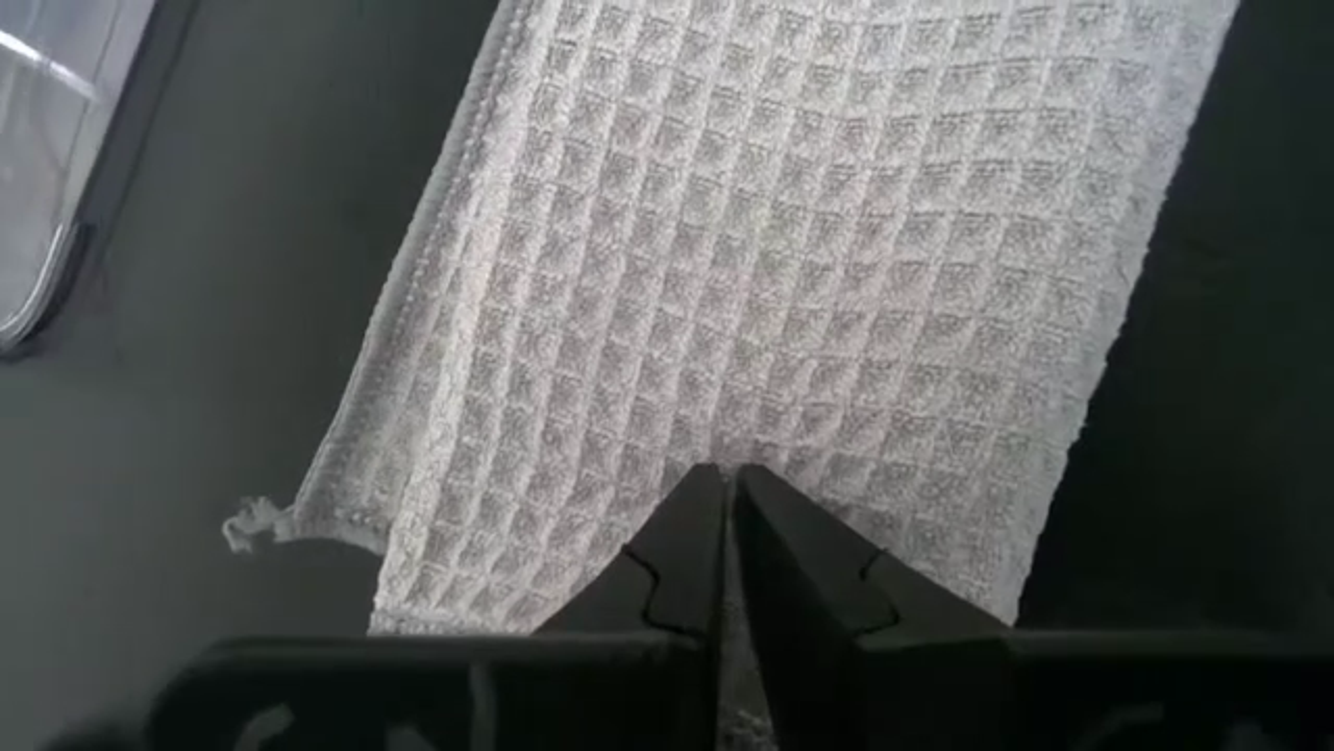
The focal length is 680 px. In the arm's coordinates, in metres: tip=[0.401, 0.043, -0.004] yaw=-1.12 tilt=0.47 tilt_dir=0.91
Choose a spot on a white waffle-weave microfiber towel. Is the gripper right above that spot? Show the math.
White waffle-weave microfiber towel: at (780, 230)
Spot straight below the gripper: (737, 497)
Error right in the image ≈ 0.007 m
Error up in the image ≈ 0.045 m
Image right, in the arm's axes = (cos(yaw), sin(yaw)) = (cos(-1.12), sin(-1.12)) = (0.436, -0.900)
Image up, in the arm's axes = (-sin(yaw), cos(yaw)) = (0.900, 0.436)
Move = error right · image right + error up · image up = 0.007 · (0.436, -0.900) + 0.045 · (0.900, 0.436) = (0.044, 0.013) m
Target = tip + move = (0.401, 0.043) + (0.044, 0.013) = (0.445, 0.056) m
Length of the move = √(0.044² + 0.013²) = 0.046 m
Lined up (within 0.02 m)? 0.046 ≥ 0.02, so no
